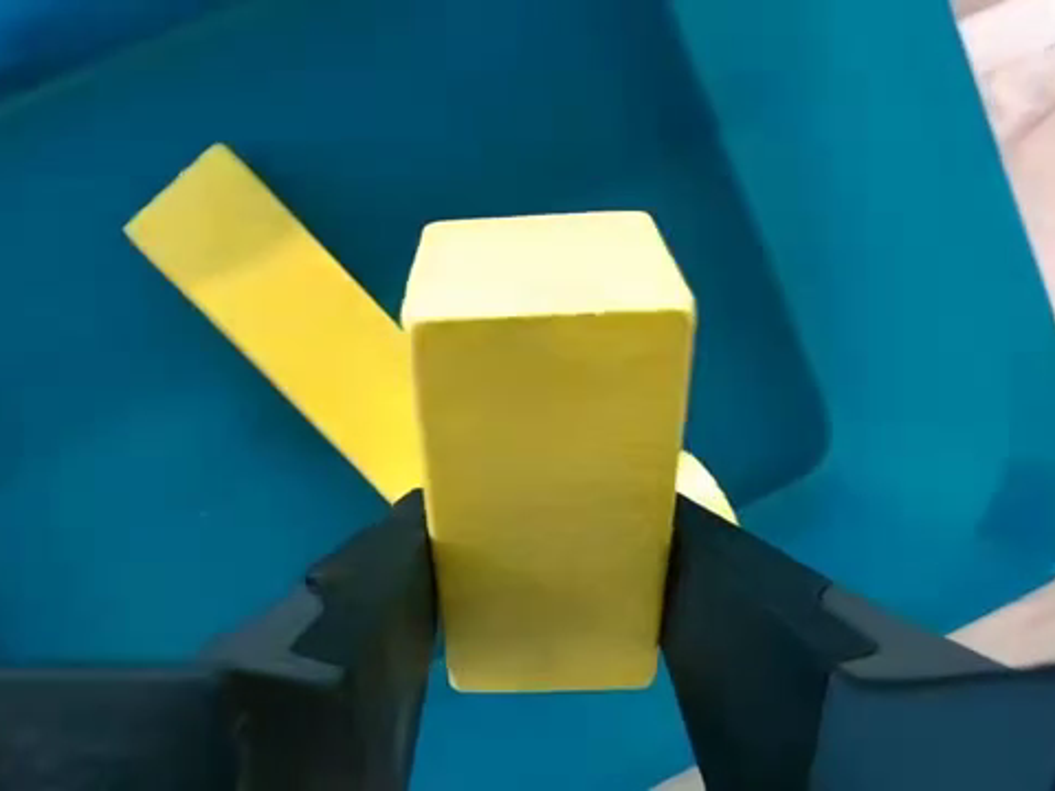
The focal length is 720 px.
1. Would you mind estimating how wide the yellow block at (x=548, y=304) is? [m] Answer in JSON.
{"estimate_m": 0.028}
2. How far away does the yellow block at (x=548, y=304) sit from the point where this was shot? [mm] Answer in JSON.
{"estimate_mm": 73}
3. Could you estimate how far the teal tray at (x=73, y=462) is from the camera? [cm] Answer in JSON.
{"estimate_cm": 17.2}
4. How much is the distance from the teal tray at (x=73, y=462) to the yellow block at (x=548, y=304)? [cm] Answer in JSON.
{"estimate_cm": 14.7}
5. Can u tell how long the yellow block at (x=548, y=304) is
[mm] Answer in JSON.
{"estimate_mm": 64}
